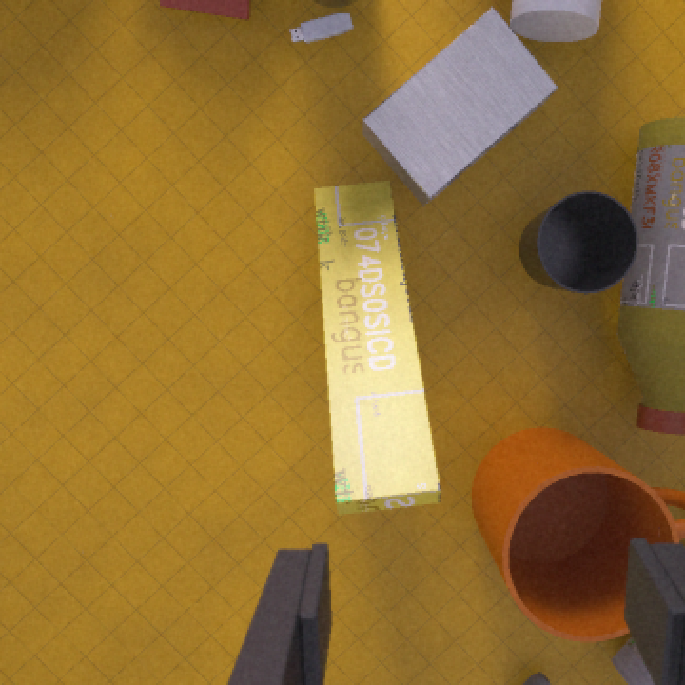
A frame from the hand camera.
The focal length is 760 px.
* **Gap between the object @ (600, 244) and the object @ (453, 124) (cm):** 5cm
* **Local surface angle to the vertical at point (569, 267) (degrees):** 90°
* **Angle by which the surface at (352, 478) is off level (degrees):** 43°
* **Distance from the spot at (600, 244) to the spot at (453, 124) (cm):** 12cm
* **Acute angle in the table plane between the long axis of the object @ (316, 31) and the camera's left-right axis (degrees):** 15°
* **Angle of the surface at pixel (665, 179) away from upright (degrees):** 41°
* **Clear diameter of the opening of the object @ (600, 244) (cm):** 5cm
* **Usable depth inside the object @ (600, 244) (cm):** 6cm
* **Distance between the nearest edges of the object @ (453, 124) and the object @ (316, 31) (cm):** 5cm
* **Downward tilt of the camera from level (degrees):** 86°
